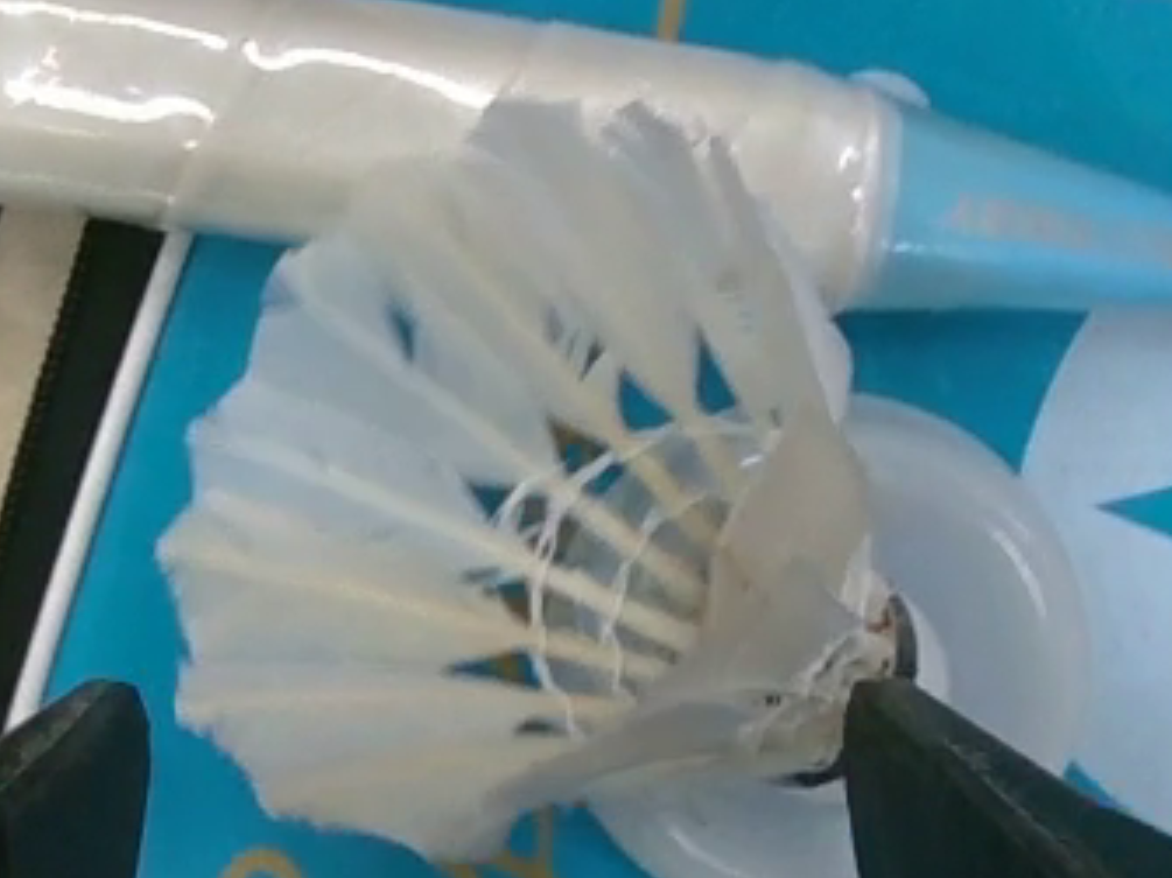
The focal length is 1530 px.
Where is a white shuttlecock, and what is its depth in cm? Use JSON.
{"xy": [519, 543], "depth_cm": 14.8}
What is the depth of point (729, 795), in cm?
18.7
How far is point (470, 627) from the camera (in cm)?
14.9
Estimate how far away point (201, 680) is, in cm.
14.8
